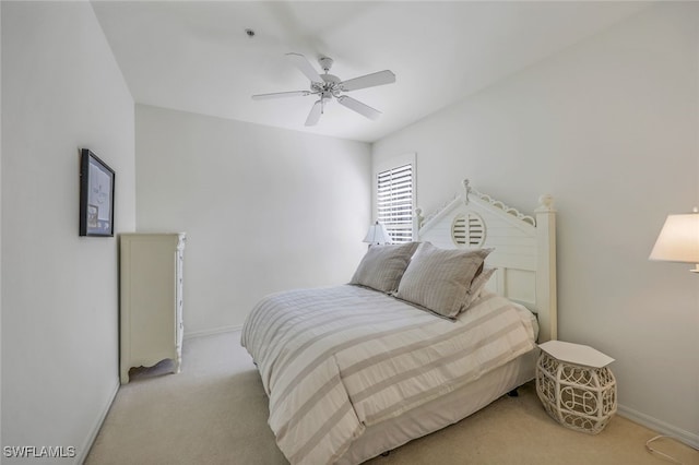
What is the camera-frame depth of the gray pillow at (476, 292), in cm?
207.4
